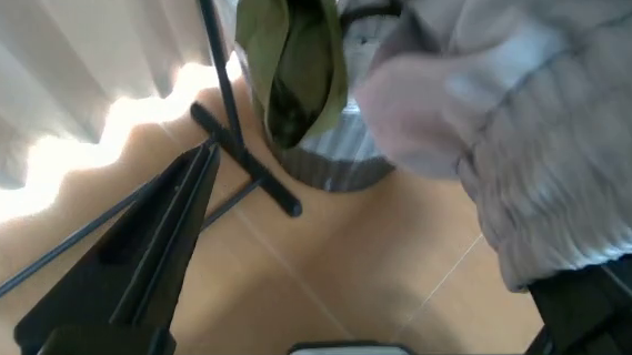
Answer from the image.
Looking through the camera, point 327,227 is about 82 centimetres away.
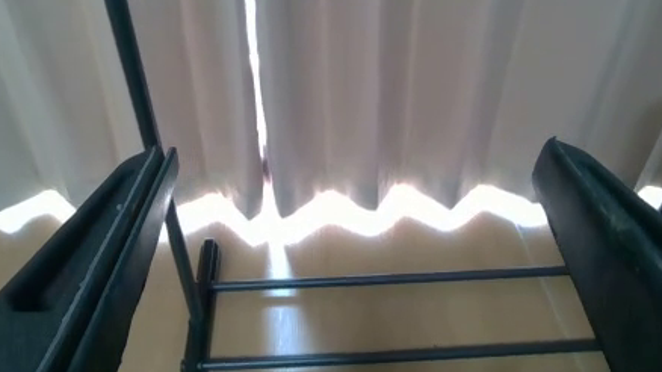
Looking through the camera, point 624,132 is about 101 centimetres away.
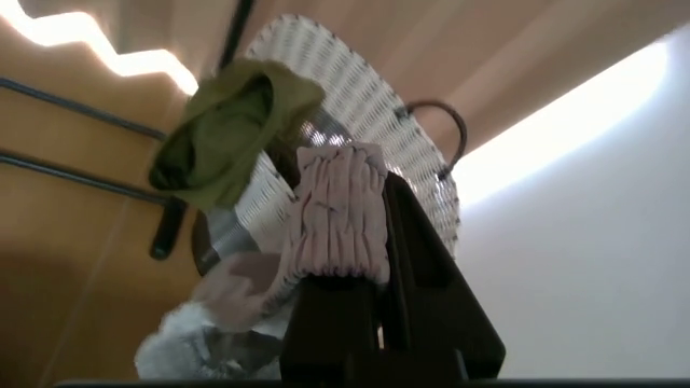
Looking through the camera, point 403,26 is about 76 centimetres away.
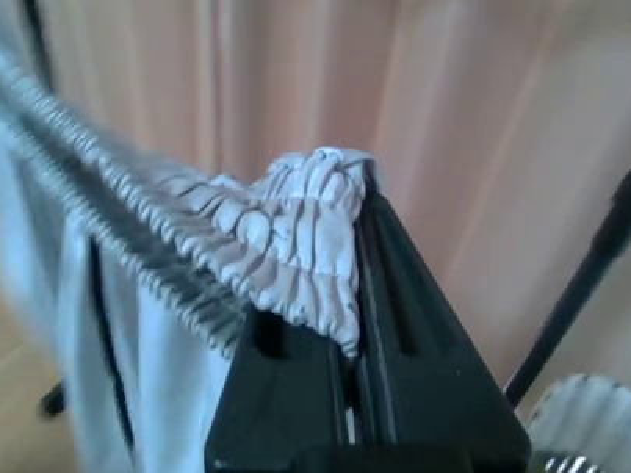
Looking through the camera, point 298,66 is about 79 centimetres away.
